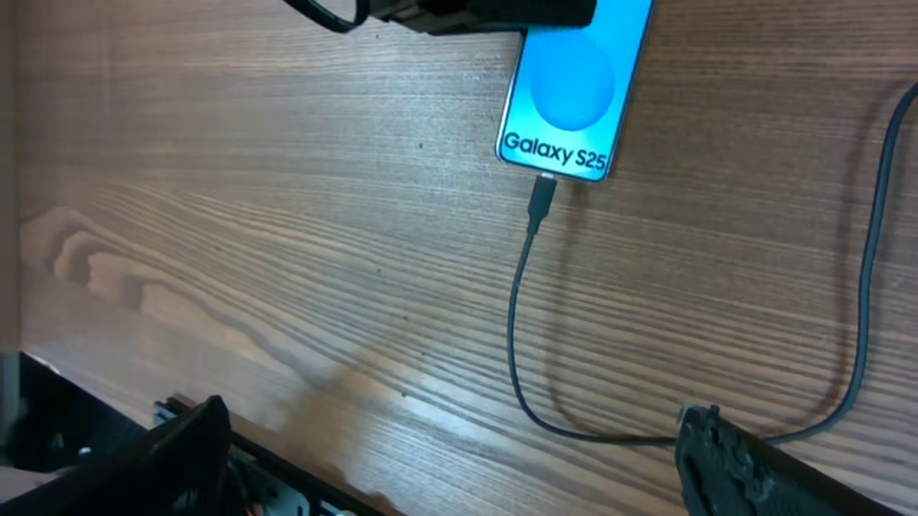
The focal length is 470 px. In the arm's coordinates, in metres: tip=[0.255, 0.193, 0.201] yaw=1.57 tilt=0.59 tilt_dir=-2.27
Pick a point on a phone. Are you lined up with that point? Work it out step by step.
Phone: at (578, 62)
Spot straight below the gripper: (616, 295)
Gap right in the picture ~ -0.020 m
Gap up in the picture ~ 0.134 m
Picture right, in the arm's axes = (cos(yaw), sin(yaw)) = (cos(1.57), sin(1.57)) = (0.001, 1.000)
Picture up, in the arm's axes = (-sin(yaw), cos(yaw)) = (-1.000, 0.001)
Move = gap right * picture right + gap up * picture up = -0.020 * (0.001, 1.000) + 0.134 * (-1.000, 0.001) = (-0.134, -0.020) m
New position = tip + move = (0.255, 0.193) + (-0.134, -0.020) = (0.121, 0.173) m
Distance to move = sqrt((-0.134)**2 + (-0.020)**2) = 0.135 m
Lined up (within 0.02 m)? 0.135 >= 0.02, so no
